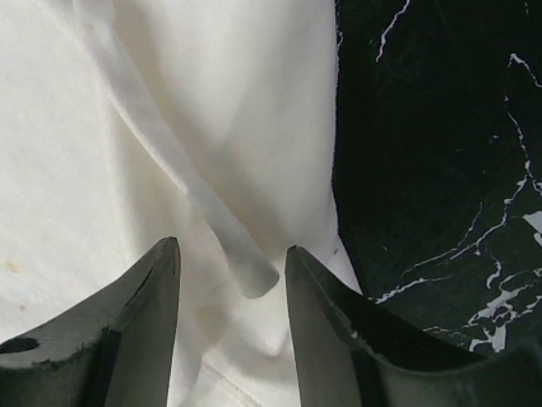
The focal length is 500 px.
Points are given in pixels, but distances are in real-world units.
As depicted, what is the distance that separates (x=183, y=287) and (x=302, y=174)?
0.060 m

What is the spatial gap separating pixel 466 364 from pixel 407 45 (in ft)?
0.348

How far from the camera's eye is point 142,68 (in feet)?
0.480

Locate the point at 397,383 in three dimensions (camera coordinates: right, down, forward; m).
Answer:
(0.012, 0.018, 0.051)

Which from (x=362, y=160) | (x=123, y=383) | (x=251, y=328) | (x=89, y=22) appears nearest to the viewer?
(x=123, y=383)

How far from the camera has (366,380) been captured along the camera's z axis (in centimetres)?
6.2

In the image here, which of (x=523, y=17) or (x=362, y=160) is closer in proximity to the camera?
(x=523, y=17)

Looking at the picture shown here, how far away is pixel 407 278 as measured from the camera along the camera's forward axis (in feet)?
0.562

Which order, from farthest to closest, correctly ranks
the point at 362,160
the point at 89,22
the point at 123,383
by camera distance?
the point at 362,160 > the point at 89,22 > the point at 123,383

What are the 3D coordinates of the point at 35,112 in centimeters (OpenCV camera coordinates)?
(-8.7, -3.3, 17.8)

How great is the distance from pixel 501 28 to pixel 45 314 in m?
0.199

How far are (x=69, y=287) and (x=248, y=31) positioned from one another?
0.131 m

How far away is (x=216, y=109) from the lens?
0.146m

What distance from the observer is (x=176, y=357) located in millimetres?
176

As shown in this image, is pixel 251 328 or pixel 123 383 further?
pixel 251 328

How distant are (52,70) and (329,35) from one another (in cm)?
9.8

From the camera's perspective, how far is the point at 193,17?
0.450 feet

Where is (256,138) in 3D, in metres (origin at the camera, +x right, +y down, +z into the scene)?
(-0.004, -0.019, 0.149)

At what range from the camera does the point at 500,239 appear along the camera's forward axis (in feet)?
0.526

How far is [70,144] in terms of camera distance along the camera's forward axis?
179 millimetres

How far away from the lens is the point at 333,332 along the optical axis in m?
0.084

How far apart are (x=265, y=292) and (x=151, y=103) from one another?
0.073 m

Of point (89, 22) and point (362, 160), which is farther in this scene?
point (362, 160)
